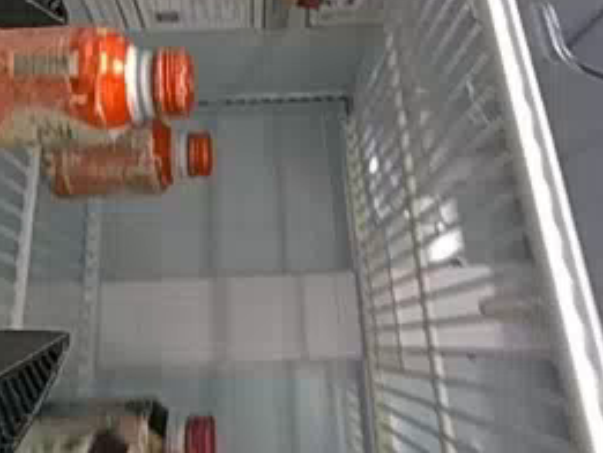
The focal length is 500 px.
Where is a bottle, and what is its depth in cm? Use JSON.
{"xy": [158, 156], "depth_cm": 38.7}
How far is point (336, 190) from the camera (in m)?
0.564
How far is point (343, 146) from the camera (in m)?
0.565
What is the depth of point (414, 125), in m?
0.351
